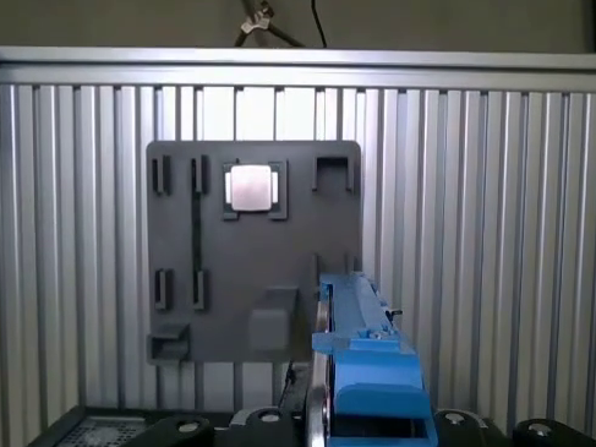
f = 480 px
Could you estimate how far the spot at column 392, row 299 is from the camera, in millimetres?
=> 470 millimetres
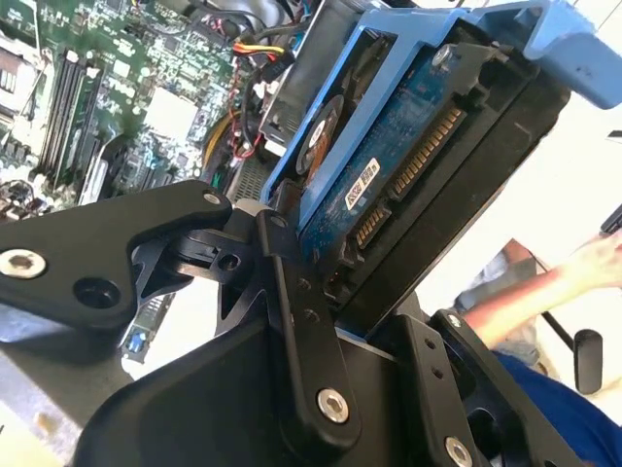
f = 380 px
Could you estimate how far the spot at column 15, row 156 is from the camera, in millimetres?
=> 429 millimetres
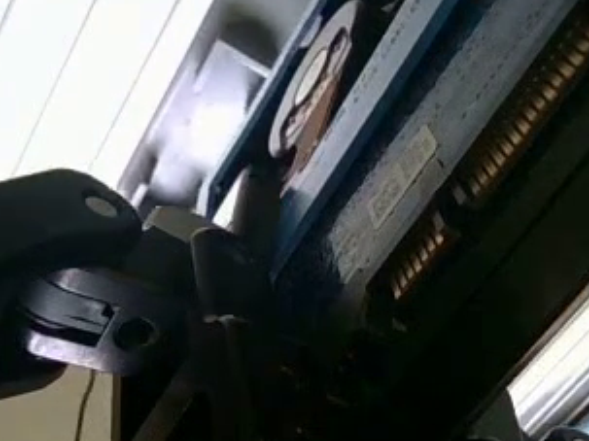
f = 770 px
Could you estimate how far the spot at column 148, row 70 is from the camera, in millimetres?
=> 459 millimetres
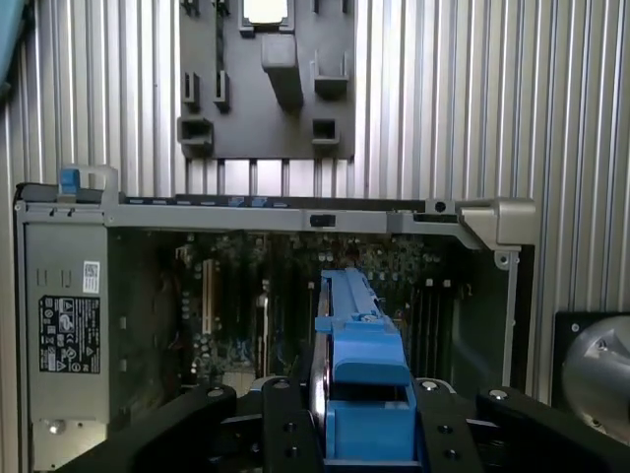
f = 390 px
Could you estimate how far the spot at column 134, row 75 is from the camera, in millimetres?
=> 461 millimetres
